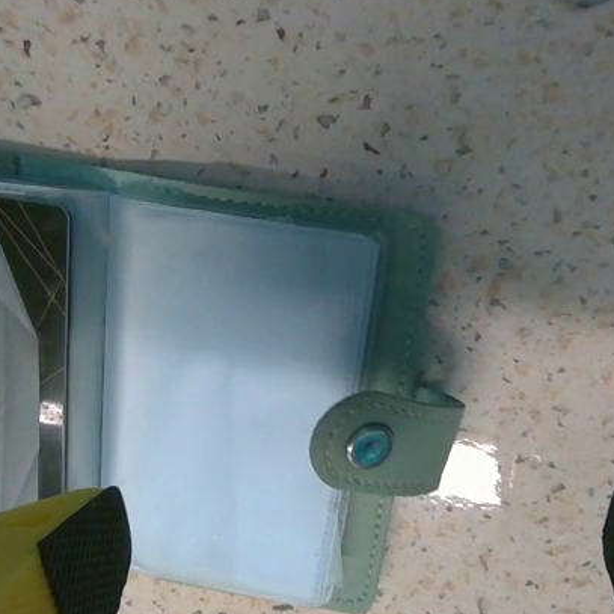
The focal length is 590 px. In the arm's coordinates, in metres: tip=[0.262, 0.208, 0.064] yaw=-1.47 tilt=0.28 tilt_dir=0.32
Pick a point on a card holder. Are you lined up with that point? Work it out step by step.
Card holder: at (374, 439)
Spot straight below the gripper: (373, 453)
Gap right in the image ≈ 0.000 m
Gap up in the image ≈ 0.002 m
Image right, in the arm's axes = (cos(yaw), sin(yaw)) = (cos(-1.47), sin(-1.47)) = (0.101, -0.995)
Image up, in the arm's axes = (-sin(yaw), cos(yaw)) = (0.995, 0.101)
Move = gap right * image right + gap up * image up = 0.000 * (0.101, -0.995) + 0.002 * (0.995, 0.101) = (0.002, 0.000) m
Target = tip + move = (0.262, 0.208) + (0.002, 0.000) = (0.264, 0.208) m
Distance to move = sqrt(0.002^2 + 0.000^2) = 0.002 m
Lined up (within 0.02 m)? 0.002 < 0.02, so yes
